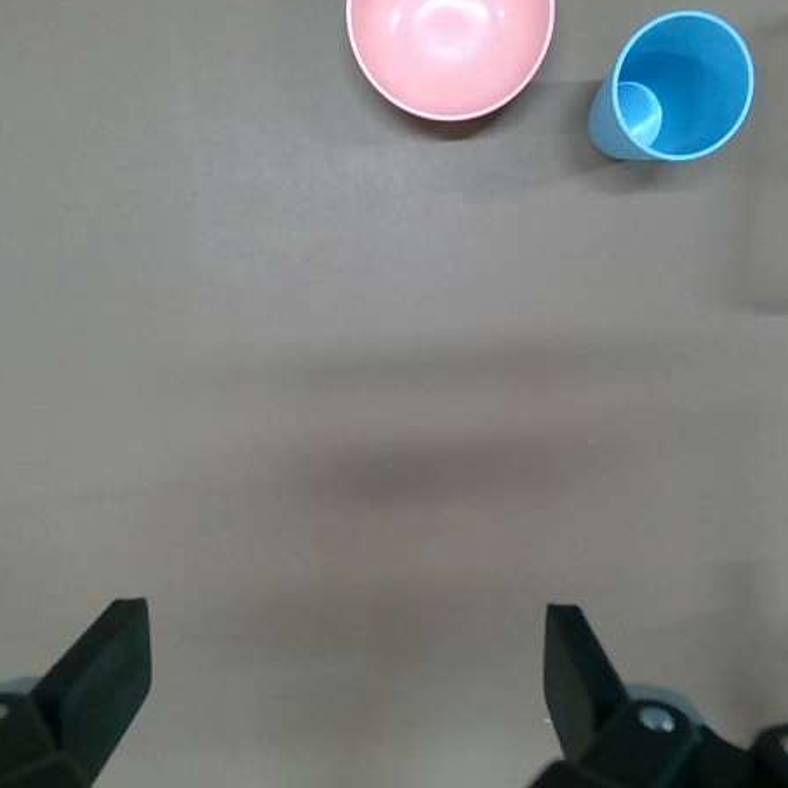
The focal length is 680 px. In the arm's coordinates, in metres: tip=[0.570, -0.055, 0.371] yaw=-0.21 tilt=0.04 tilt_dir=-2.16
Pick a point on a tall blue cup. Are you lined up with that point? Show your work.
Tall blue cup: pixel (674, 89)
Where the gripper would land: (386, 377)
Gap right in the picture ≈ 0.203 m
Gap up in the picture ≈ 0.204 m
Picture right, in the arm's axes = (cos(yaw), sin(yaw)) = (cos(-0.21), sin(-0.21)) = (0.978, -0.208)
Picture up, in the arm's axes = (-sin(yaw), cos(yaw)) = (0.208, 0.978)
Move = gap right × picture right + gap up × picture up = 0.203 × (0.978, -0.208) + 0.204 × (0.208, 0.978) = (0.241, 0.157) m
New position = tip + move = (0.570, -0.055) + (0.241, 0.157) = (0.811, 0.102) m
Distance to move = √(0.241² + 0.157²) = 0.288 m
Lined up (within 0.02 m)? 0.288 ≥ 0.02, so no
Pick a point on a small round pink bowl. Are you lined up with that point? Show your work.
Small round pink bowl: pixel (449, 32)
Where the gripper would land: (386, 377)
Gap right in the picture ≈ 0.049 m
Gap up in the picture ≈ 0.249 m
Picture right, in the arm's axes = (cos(yaw), sin(yaw)) = (cos(-0.21), sin(-0.21)) = (0.978, -0.208)
Picture up, in the arm's axes = (-sin(yaw), cos(yaw)) = (0.208, 0.978)
Move = gap right × picture right + gap up × picture up = 0.049 × (0.978, -0.208) + 0.249 × (0.208, 0.978) = (0.100, 0.233) m
New position = tip + move = (0.570, -0.055) + (0.100, 0.233) = (0.670, 0.178) m
Distance to move = √(0.100² + 0.233²) = 0.254 m
Lined up (within 0.02 m)? 0.254 ≥ 0.02, so no
